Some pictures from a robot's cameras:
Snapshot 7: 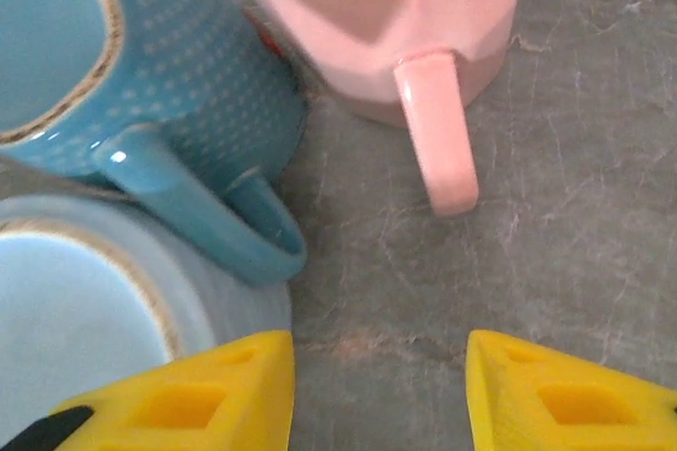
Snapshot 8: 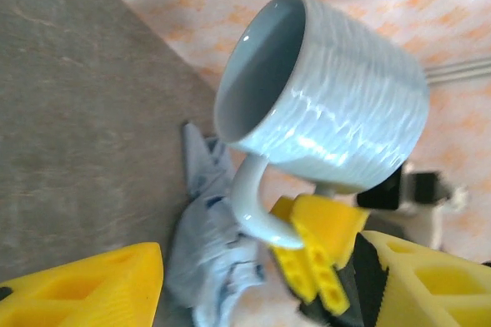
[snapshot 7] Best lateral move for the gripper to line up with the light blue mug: left.
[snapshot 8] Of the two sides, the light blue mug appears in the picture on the right.
